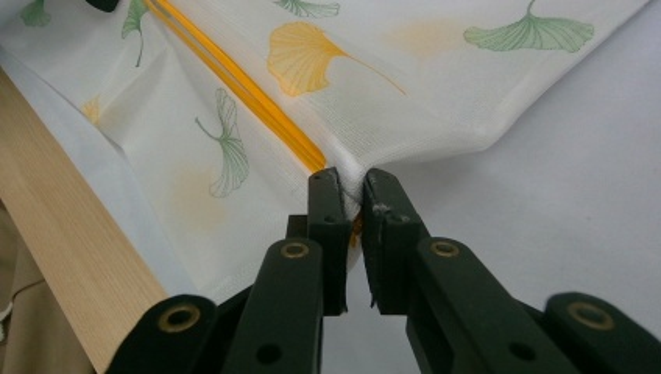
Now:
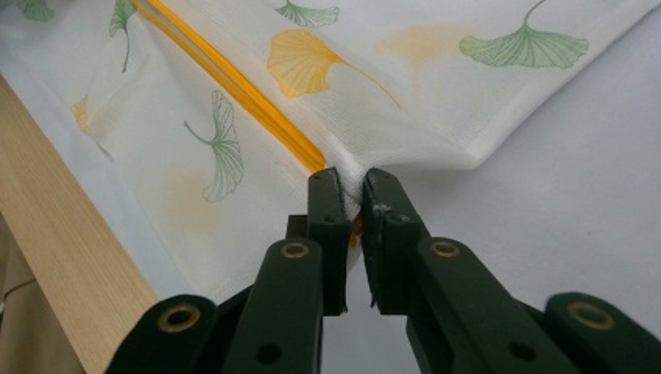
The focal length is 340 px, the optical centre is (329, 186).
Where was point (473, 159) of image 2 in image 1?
[482, 142]
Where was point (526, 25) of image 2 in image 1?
[529, 14]
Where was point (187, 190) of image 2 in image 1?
[193, 183]
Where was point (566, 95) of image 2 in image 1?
[573, 80]
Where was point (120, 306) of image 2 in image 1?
[126, 300]
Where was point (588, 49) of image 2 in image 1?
[594, 34]
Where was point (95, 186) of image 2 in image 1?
[101, 181]
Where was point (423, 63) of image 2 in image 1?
[427, 52]
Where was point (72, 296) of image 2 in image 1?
[78, 292]
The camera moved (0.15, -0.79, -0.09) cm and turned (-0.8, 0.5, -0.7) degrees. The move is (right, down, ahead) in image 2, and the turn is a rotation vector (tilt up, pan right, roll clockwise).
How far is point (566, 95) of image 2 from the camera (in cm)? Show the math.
Match in image 1: (573, 80)
Lens distortion: small
With the camera's turn undone = (573, 80) rotated by (0.8, -0.5, 0.7) degrees = (571, 78)
Parallax in y = 78 - 95 = -17 px
Pixels from centre = 78 - 186 = -108 px
Depth = (focal length * move down - pixels from centre * move ahead) / parallax = (340 * (-0.79) - (-108) * (-0.09)) / (-17) = (-268.6 - 9.72) / (-17) = -278.32 / (-17) = 16.4 cm
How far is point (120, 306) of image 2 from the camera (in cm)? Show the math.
Match in image 1: (126, 300)
Lens distortion: small
With the camera's turn undone = (126, 300) rotated by (0.8, -0.5, 0.7) degrees = (122, 293)
Parallax in y = 293 - 306 = -13 px
Pixels from centre = 293 - 186 = 107 px
Depth = (focal length * move down - pixels from centre * move ahead) / parallax = (340 * (-0.79) - 107 * (-0.09)) / (-13) = (-268.6 - (-9.63)) / (-13) = -258.97 / (-13) = 19.9 cm
